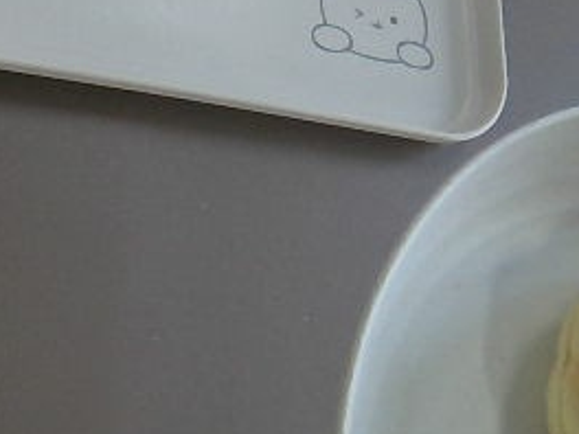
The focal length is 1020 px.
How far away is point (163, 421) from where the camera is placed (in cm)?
35.0

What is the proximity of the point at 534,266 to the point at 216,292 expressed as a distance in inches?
6.06

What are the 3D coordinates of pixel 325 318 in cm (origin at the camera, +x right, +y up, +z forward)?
(1.4, -3.9, 39.6)

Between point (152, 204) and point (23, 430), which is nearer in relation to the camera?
point (23, 430)

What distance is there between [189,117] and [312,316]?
0.089 metres

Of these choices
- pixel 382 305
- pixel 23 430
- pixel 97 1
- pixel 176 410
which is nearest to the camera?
pixel 382 305

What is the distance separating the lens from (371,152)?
1.408ft

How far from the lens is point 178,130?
0.386 meters

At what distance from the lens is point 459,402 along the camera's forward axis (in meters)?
0.225

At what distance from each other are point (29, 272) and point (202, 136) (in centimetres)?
8.9

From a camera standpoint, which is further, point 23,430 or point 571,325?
point 23,430

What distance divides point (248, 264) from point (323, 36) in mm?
106

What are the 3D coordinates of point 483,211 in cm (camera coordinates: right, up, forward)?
(4.2, 0.1, 23.7)

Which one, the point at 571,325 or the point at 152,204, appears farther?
the point at 152,204

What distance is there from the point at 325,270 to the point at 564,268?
0.526 ft

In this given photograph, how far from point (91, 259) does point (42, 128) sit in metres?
0.050

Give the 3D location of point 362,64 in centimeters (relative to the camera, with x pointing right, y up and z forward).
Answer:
(2.9, 6.2, 43.8)

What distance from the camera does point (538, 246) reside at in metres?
0.247

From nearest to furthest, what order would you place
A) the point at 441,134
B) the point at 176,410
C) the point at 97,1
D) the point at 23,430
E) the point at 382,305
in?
the point at 382,305
the point at 23,430
the point at 176,410
the point at 97,1
the point at 441,134

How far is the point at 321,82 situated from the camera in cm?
42.4

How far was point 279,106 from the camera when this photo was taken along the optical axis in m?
0.402

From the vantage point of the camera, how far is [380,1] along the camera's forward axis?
0.452 m

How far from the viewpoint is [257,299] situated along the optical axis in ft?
1.257
